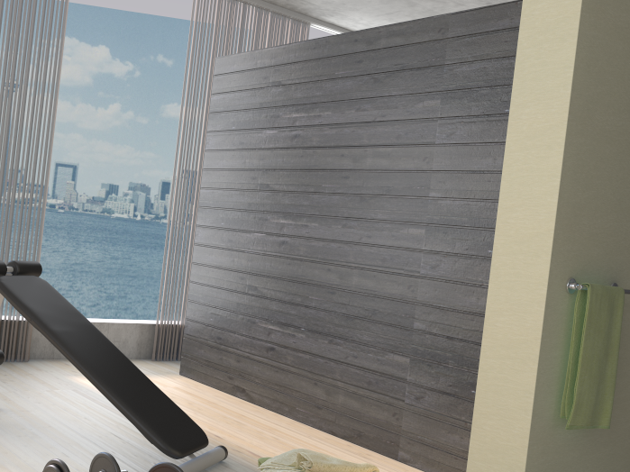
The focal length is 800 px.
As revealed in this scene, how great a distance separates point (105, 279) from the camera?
33.5 meters

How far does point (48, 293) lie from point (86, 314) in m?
31.2

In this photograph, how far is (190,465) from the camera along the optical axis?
3119 mm

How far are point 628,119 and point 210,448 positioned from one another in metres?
2.24

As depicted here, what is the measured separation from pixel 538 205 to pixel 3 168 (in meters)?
3.63

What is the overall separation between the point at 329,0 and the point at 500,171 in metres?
2.85

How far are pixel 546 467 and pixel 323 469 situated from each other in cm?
81

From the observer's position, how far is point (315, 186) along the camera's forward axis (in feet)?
14.6

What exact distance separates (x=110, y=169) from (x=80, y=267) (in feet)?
14.3

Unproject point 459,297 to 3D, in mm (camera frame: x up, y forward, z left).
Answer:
(-279, 3650, -647)

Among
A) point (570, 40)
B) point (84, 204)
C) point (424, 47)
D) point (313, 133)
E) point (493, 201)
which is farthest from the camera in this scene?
point (84, 204)

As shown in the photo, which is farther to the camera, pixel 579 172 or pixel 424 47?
pixel 424 47

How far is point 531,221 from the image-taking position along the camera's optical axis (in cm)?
238

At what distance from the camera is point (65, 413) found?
3.89 meters

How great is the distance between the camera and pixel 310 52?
459 cm

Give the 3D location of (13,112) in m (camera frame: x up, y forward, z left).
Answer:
(0.78, 4.91, 1.89)

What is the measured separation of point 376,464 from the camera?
3723mm

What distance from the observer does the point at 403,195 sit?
396 centimetres

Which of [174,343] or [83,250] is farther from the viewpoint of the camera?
[83,250]

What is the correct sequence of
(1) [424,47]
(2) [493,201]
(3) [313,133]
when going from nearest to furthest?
(2) [493,201]
(1) [424,47]
(3) [313,133]

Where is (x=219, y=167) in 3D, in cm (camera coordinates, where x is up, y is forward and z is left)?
(45, 518, 62)

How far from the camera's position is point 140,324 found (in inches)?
224
